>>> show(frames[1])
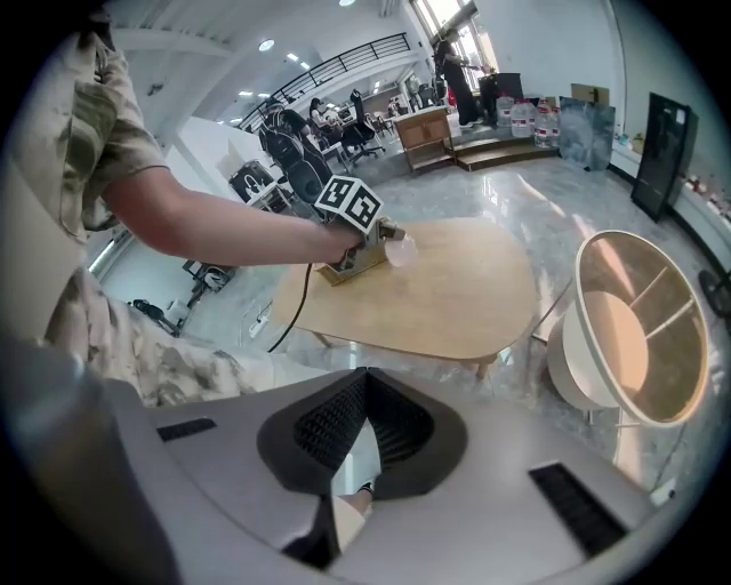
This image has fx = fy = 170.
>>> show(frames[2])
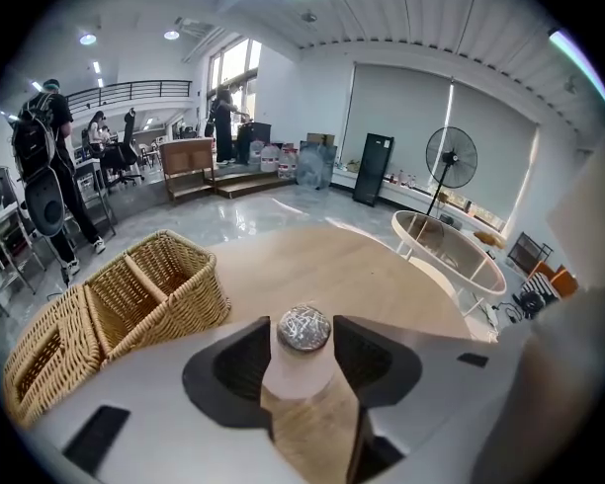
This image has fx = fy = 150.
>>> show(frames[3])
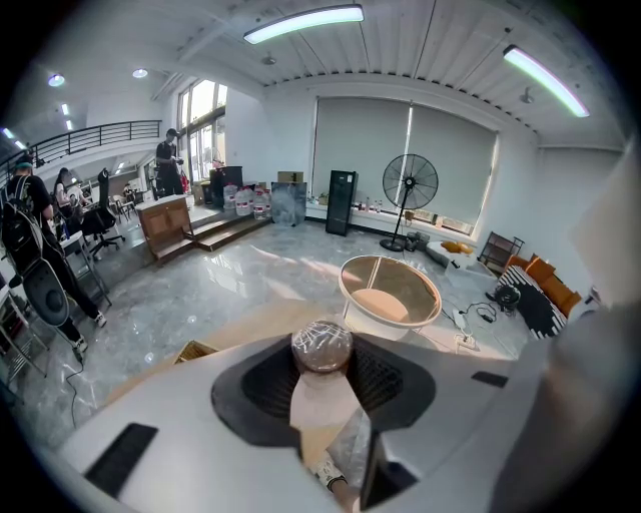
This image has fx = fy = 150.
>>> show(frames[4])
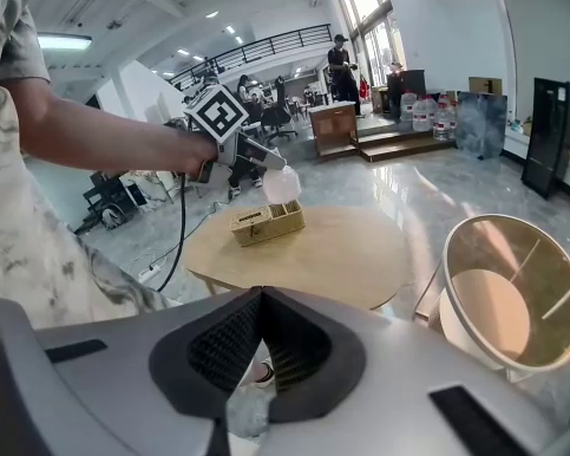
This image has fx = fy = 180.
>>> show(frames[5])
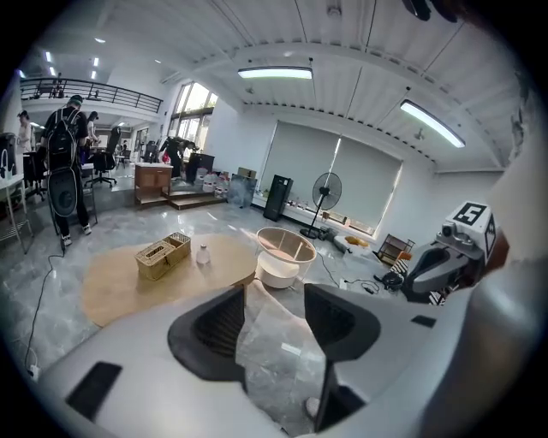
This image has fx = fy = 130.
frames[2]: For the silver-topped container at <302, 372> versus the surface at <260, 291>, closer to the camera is the silver-topped container at <302, 372>.
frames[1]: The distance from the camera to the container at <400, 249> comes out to 0.41 metres.
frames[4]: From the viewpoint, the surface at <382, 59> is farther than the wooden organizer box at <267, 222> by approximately 2.85 metres.
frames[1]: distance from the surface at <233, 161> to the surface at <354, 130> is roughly 2.92 metres
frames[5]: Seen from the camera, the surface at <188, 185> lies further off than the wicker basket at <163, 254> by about 2.51 metres.
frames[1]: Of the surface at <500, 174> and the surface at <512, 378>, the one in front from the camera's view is the surface at <512, 378>.
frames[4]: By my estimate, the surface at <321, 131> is 2.30 metres from the camera.
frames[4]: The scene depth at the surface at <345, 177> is 2.10 metres.
